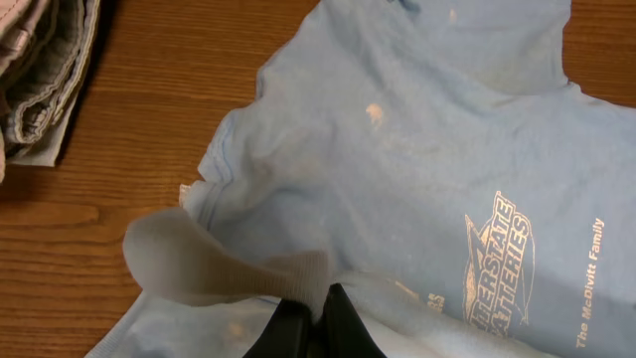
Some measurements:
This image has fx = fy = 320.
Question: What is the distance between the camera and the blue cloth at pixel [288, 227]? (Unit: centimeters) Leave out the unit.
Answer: 23.8

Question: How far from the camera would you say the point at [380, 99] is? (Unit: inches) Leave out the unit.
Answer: 10.3

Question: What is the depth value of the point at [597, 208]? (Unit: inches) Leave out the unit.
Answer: 10.2

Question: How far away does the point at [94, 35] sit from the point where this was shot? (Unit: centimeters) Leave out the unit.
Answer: 23.0

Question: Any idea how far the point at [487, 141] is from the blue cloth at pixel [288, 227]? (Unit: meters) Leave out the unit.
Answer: 0.175

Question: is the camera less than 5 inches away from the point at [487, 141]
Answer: No.

